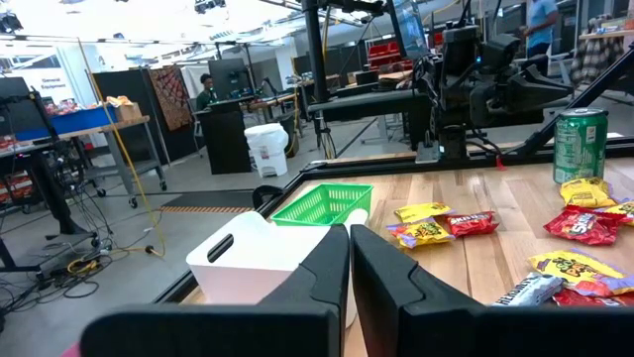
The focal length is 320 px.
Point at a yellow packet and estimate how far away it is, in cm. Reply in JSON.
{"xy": [414, 212], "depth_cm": 52.6}
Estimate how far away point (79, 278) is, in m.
2.545
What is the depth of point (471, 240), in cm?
43.8
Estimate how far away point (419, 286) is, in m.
0.065
